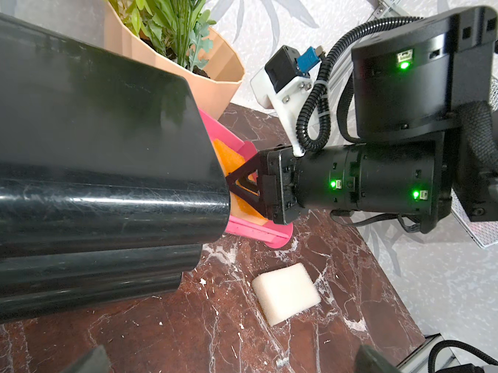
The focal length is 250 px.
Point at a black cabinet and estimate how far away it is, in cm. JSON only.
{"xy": [49, 152], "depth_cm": 14.6}
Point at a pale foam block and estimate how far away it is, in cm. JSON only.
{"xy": [286, 292], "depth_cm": 39.5}
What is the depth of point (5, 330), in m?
0.233
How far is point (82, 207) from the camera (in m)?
0.150
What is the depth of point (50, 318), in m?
0.253
